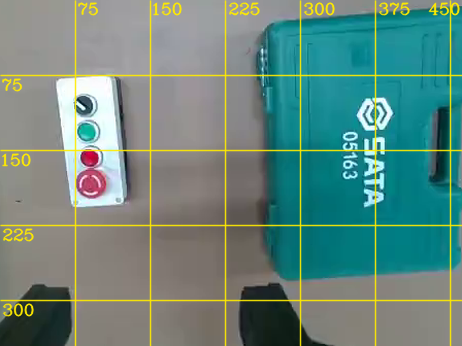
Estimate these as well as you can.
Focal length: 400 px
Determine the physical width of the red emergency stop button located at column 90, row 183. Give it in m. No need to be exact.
0.04 m
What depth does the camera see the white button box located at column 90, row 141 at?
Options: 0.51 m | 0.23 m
0.51 m
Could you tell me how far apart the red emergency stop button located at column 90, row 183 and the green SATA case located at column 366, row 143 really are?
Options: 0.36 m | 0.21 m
0.36 m
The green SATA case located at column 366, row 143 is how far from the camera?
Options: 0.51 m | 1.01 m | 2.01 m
0.51 m
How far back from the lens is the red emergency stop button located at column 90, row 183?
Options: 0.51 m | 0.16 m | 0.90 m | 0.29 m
0.51 m
